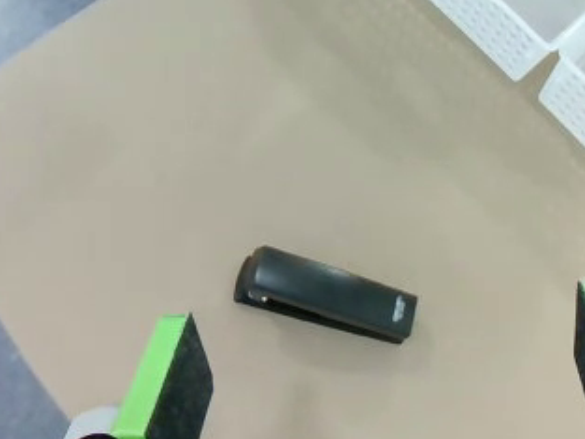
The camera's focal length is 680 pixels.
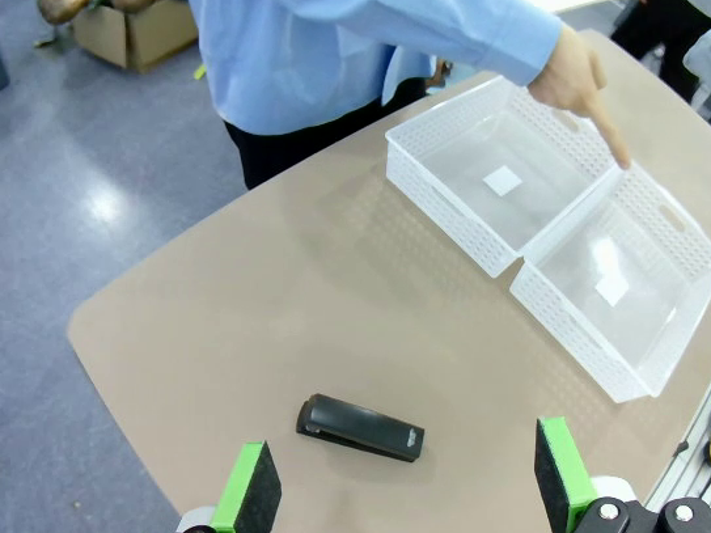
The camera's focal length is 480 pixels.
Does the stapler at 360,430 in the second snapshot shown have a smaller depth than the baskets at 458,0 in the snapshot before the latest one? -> yes
